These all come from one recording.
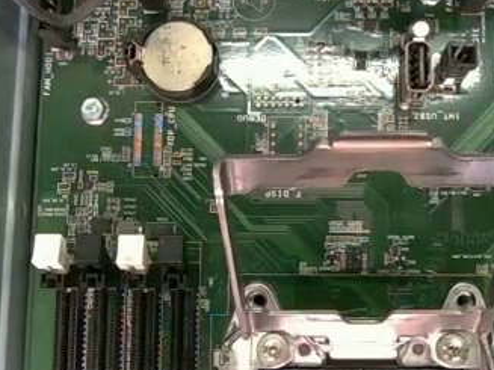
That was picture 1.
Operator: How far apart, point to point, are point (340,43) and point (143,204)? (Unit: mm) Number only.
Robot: 71
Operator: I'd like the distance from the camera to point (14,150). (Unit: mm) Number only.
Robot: 170
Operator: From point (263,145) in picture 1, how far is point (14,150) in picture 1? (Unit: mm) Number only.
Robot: 67
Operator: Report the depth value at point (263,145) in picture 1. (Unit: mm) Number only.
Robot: 168
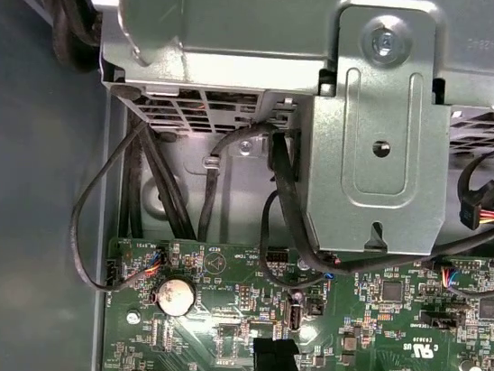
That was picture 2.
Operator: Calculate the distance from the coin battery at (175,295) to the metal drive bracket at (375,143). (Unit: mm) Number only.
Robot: 131
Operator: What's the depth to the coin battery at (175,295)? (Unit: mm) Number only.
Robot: 192
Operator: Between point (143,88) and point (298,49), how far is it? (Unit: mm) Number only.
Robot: 56
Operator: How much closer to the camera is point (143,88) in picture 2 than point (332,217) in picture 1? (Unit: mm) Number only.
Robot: 32
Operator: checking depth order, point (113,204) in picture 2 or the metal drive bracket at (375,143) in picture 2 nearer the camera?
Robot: metal drive bracket at (375,143) in picture 2
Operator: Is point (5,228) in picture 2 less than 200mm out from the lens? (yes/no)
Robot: Yes.
